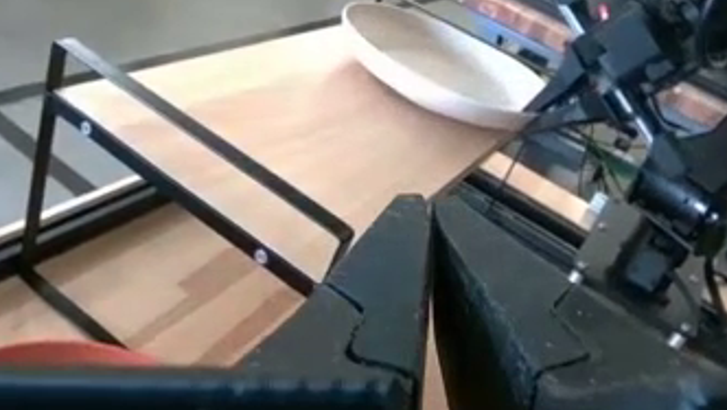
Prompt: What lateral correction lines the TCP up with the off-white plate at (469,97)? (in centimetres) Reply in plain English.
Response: The side offset from the fingertips to the off-white plate at (469,97) works out to 6.6 centimetres right.

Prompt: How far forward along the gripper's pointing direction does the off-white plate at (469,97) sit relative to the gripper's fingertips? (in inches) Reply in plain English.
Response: Looking down the gripper's axis, the fingertips are behind the off-white plate at (469,97) by 16.8 inches.

